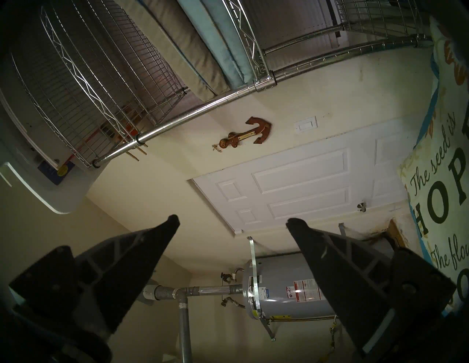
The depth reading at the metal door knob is one hundred thirty-three centimetres.
